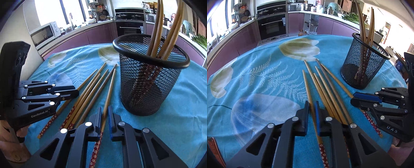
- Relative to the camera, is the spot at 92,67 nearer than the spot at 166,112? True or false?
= false
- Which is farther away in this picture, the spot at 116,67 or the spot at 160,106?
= spot at 116,67
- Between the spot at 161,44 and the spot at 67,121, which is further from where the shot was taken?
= spot at 67,121
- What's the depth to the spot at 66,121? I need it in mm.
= 123
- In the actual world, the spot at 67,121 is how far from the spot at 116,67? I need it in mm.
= 170
